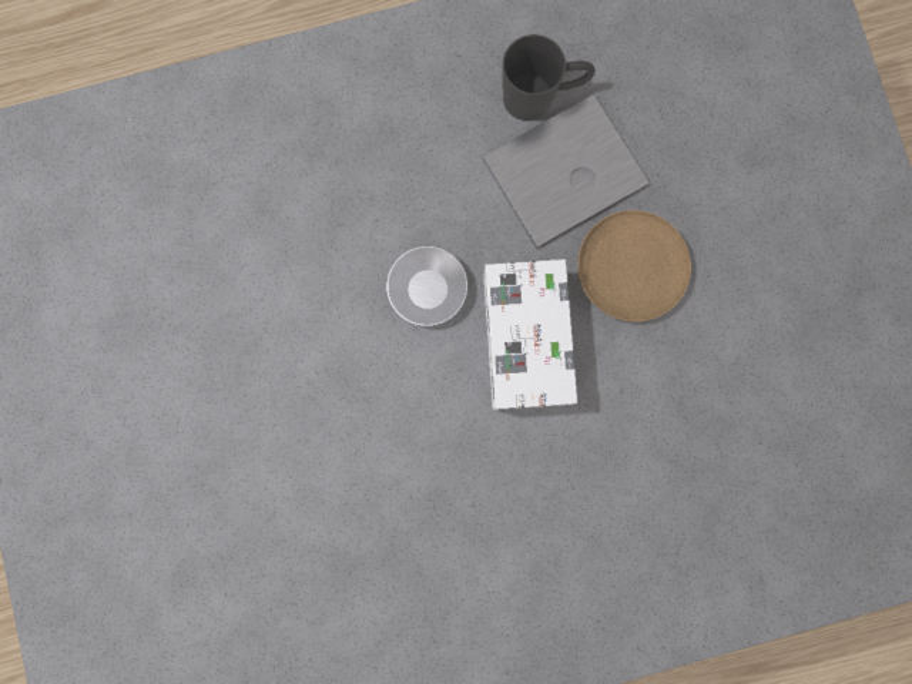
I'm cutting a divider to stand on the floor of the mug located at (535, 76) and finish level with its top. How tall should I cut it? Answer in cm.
8
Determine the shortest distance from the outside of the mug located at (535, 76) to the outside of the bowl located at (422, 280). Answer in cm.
19
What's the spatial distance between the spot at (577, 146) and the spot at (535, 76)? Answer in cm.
11
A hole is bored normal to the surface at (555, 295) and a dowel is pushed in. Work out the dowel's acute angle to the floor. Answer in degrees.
90
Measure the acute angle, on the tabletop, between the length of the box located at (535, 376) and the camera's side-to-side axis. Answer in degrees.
86
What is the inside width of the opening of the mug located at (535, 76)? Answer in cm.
7
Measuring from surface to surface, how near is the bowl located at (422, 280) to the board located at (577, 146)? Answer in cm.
9
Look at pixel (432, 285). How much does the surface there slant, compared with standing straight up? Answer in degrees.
90
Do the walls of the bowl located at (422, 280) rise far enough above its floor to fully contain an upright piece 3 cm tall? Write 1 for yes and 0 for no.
0
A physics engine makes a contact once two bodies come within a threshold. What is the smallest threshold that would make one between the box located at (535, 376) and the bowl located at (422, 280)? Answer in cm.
2
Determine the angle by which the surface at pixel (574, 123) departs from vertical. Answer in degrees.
90
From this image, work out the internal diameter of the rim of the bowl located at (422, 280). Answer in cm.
9
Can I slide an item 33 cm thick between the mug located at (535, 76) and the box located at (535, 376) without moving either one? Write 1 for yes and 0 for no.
0
